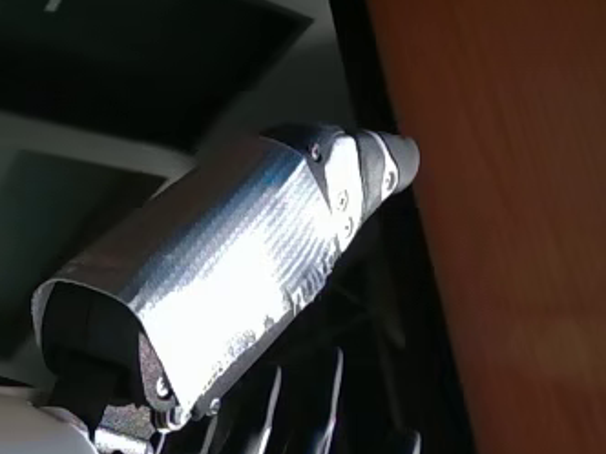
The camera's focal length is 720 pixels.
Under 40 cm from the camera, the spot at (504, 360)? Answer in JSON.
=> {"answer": false}
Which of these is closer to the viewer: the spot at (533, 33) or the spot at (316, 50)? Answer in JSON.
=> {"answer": "spot at (533, 33)"}
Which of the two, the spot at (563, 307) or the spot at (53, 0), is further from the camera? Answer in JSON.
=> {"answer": "spot at (53, 0)"}
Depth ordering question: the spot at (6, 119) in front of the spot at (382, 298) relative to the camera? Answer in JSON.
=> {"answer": true}
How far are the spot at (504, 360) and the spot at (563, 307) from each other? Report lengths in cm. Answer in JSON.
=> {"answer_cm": 8}
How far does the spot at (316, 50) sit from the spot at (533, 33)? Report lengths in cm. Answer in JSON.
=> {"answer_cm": 217}
